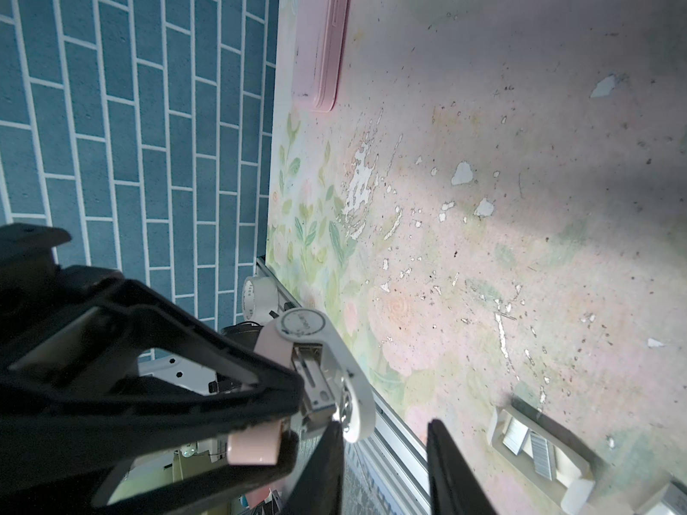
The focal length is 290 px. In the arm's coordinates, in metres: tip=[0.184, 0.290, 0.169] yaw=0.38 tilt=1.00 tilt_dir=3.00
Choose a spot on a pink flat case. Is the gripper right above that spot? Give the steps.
Pink flat case: at (320, 54)
Going straight down, the gripper lands at: (569, 347)
Error right in the image ≈ -0.265 m
Error up in the image ≈ 0.293 m
Image right, in the arm's axes = (cos(yaw), sin(yaw)) = (cos(0.38), sin(0.38)) = (0.929, 0.371)
Image up, in the arm's axes = (-sin(yaw), cos(yaw)) = (-0.371, 0.929)
Move = error right × image right + error up × image up = -0.265 × (0.929, 0.371) + 0.293 × (-0.371, 0.929) = (-0.355, 0.174) m
Target = tip + move = (0.184, 0.290) + (-0.355, 0.174) = (-0.171, 0.464) m
Distance to move = √((-0.355)² + 0.174²) = 0.395 m
Lined up (within 0.02 m)? 0.395 ≥ 0.02, so no
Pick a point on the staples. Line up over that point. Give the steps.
Staples: at (537, 445)
Going straight down, the gripper lands at: (569, 347)
Error right in the image ≈ -0.020 m
Error up in the image ≈ -0.073 m
Image right, in the arm's axes = (cos(yaw), sin(yaw)) = (cos(0.38), sin(0.38)) = (0.929, 0.371)
Image up, in the arm's axes = (-sin(yaw), cos(yaw)) = (-0.371, 0.929)
Move = error right × image right + error up × image up = -0.020 × (0.929, 0.371) + (-0.073) × (-0.371, 0.929) = (0.009, -0.075) m
Target = tip + move = (0.184, 0.290) + (0.009, -0.075) = (0.193, 0.215) m
Distance to move = √(0.009² + (-0.075)²) = 0.076 m
Lined up before the move (within 0.02 m)? 0.076 ≥ 0.02, so no
